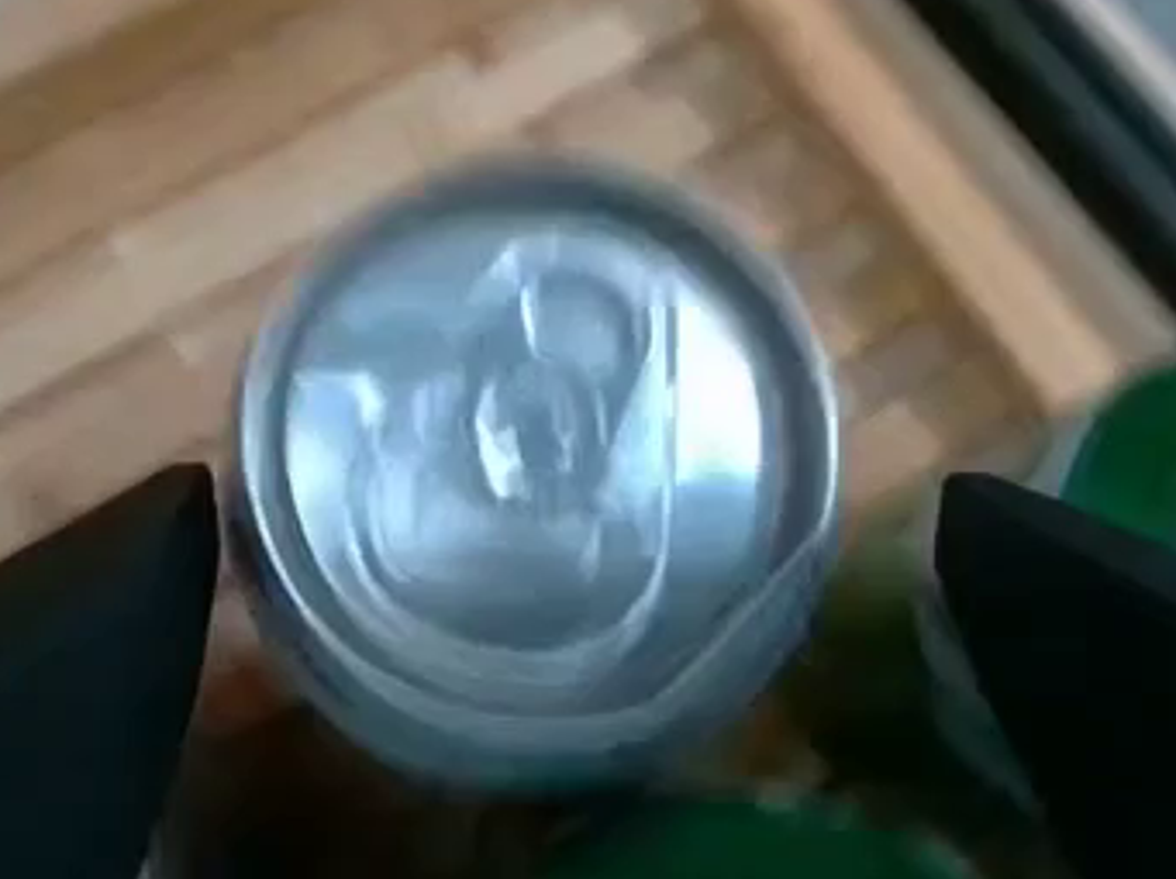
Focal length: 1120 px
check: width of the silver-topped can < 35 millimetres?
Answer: No.
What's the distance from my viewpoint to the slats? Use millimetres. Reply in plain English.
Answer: It's about 240 millimetres away.
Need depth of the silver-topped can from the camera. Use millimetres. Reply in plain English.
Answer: Somewhere near 103 millimetres.
